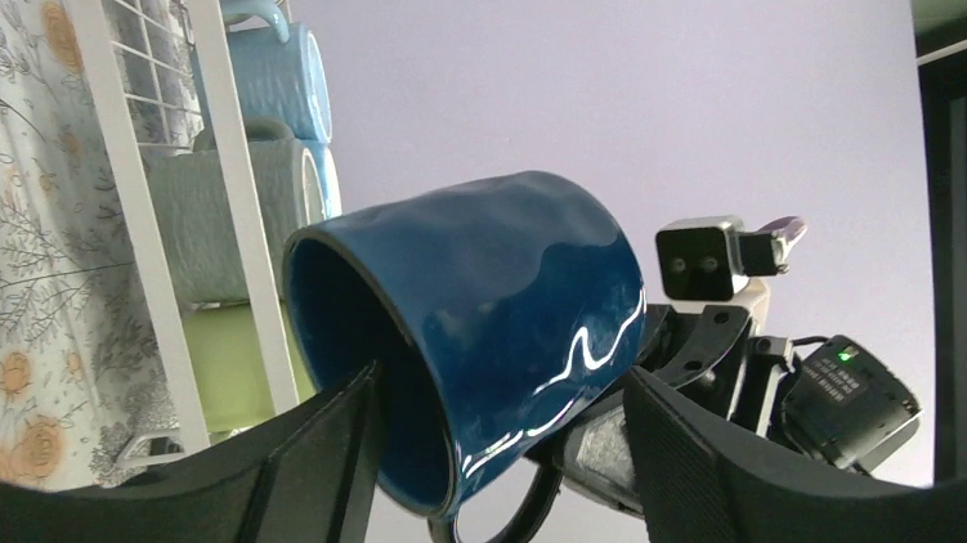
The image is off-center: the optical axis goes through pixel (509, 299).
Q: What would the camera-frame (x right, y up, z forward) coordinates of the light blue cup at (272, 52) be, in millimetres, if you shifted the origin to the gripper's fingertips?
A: [-177, 206, 267]
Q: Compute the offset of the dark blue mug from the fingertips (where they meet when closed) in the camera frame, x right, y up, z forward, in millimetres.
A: [-7, 22, -19]
